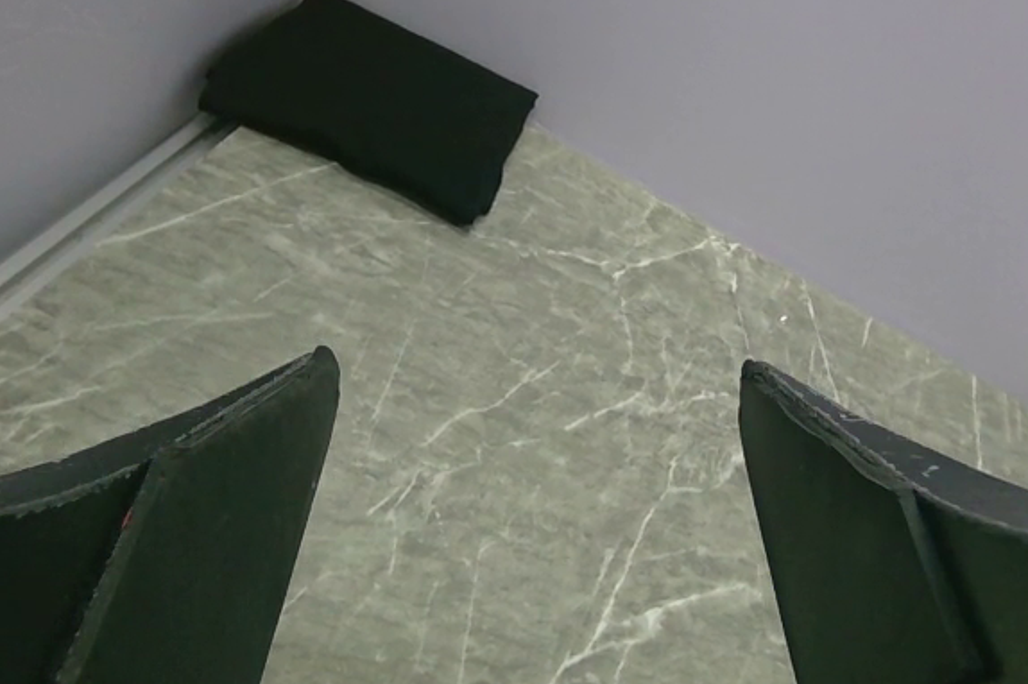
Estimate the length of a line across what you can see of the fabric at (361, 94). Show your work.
Physical size: about 23.3 cm
Opposite edges: (243, 40), (506, 160)
Apparent size = sqrt((506 - 243)^2 + (160 - 40)^2) = 289 px
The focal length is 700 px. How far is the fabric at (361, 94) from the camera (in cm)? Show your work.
Depth = focal length * physical size / apparent size = 700 * 23.3 / 289 = 56.4 cm
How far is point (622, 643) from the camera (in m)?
0.395
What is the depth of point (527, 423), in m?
0.467
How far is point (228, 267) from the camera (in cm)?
44.1
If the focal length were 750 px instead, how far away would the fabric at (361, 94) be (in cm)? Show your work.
Depth = focal length * physical size / apparent size = 750 * 23.3 / 289 = 60.5 cm
